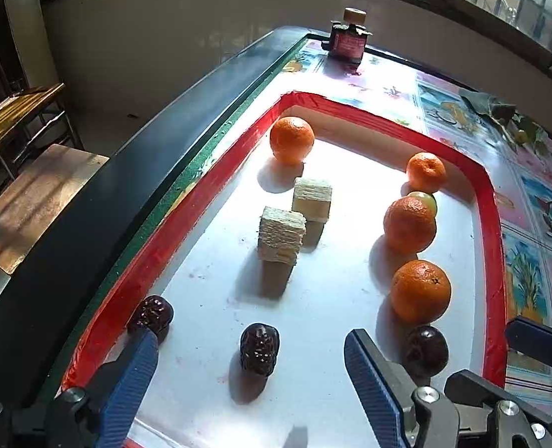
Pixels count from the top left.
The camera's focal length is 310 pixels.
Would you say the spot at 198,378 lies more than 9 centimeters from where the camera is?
yep

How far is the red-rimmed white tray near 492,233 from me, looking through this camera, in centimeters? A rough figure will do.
approximately 20 centimeters

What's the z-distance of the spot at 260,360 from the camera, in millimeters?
approximately 130 millimeters

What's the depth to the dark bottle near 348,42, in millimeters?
approximately 416 millimeters

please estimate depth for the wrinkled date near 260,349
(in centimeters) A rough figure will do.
approximately 13 centimeters

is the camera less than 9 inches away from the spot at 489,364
yep

